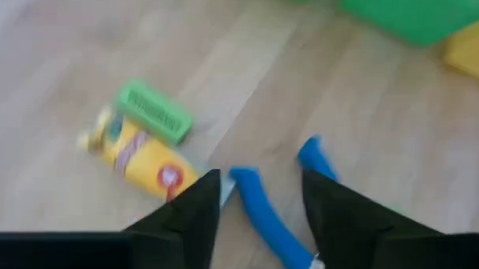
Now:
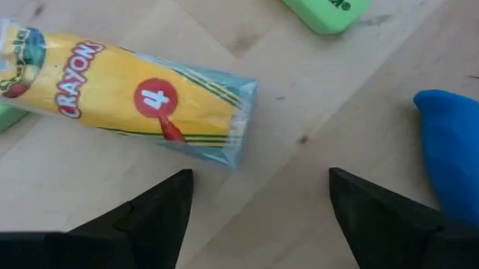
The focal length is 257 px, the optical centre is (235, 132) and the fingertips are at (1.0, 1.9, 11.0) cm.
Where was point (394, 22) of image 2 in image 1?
[213, 128]
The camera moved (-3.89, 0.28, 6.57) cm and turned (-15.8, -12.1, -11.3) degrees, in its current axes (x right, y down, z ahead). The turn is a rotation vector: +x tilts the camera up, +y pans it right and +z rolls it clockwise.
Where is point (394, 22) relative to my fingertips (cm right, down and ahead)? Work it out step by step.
Same point in image 1: (213, 128)
Lens distortion: small
Without the rotation = (213, 128) rotated by (15.8, 12.1, 11.3) degrees = (276, 56)
Disparity in x = 276 - 394 = -118 px
Pixels from centre = 276 - 235 = 41 px
Depth = (focal length * move right - pixels from centre * move ahead) / disparity = (257 * (-3.89) - 41 * 6.57) / (-118) = (-999.73 - 269.37) / (-118) = -1269.1 / (-118) = 10.8 cm
Right of the camera = (x - centre x) * depth / focal length = (394 - 235) * 10.8 / 257 = 6.7 cm
Down from the camera = (y - centre y) * depth / focal length = (22 - 132) * 10.8 / 257 = -4.6 cm
From the fingertips = (right, down, depth) - fingertips = (6.7, -4.6, 10.8) - (1.0, 1.9, 11.0) = (5.7, -6.5, -0.2) cm
Between the fingers? no
